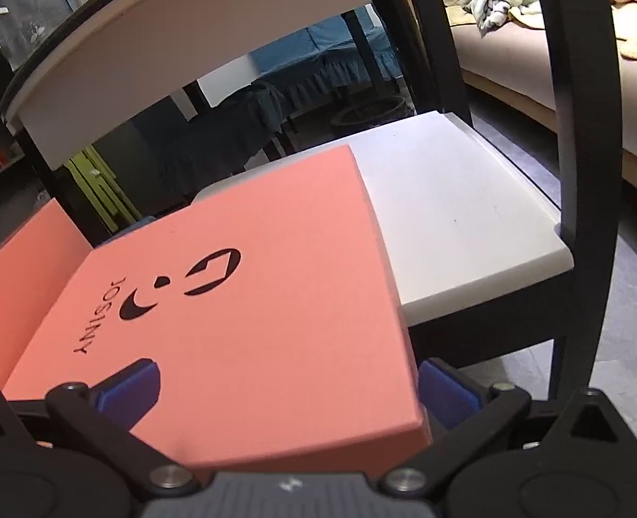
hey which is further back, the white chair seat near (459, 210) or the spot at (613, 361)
spot at (613, 361)
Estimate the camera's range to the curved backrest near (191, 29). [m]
0.54
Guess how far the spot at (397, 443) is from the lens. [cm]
13
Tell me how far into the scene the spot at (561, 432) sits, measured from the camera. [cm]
6
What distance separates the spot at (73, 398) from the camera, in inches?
3
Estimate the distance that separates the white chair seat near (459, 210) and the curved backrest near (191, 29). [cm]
51
